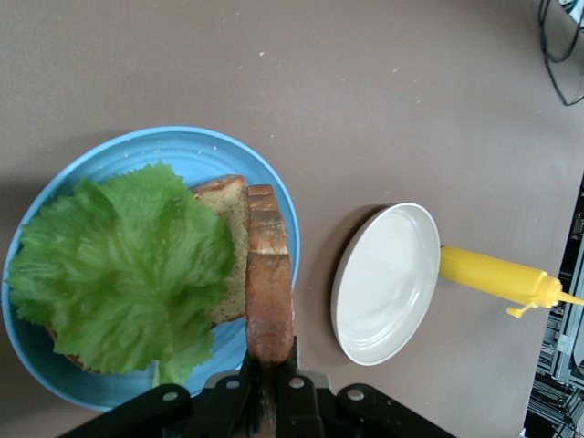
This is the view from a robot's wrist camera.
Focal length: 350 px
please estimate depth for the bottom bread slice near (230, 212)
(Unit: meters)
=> 0.261
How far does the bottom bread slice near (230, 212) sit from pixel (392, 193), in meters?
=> 0.241
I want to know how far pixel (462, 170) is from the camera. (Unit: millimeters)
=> 538
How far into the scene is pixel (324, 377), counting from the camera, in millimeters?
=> 134
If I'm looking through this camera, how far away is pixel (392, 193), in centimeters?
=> 43.3
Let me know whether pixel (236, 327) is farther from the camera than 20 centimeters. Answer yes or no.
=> Yes.
